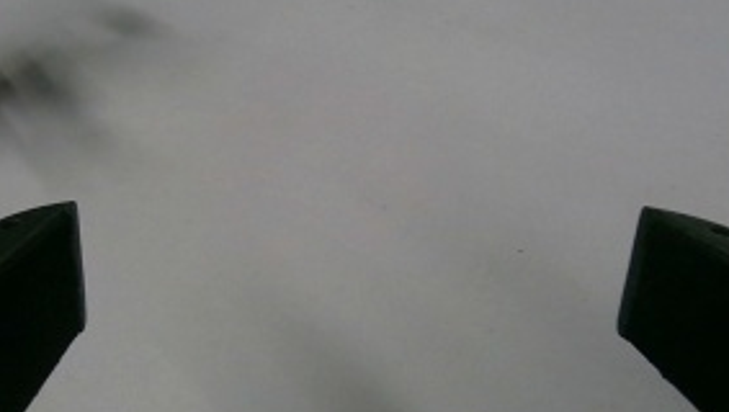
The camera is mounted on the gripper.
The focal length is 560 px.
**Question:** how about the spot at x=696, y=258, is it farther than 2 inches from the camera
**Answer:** Yes

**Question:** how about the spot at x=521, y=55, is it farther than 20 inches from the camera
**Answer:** No

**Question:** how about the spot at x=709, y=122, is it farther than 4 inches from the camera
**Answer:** Yes

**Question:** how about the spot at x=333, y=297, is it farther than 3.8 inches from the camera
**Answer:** Yes

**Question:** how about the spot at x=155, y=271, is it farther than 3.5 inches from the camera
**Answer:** Yes

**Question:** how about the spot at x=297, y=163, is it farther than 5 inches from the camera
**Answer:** Yes

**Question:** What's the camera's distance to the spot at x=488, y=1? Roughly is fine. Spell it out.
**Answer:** Twelve inches

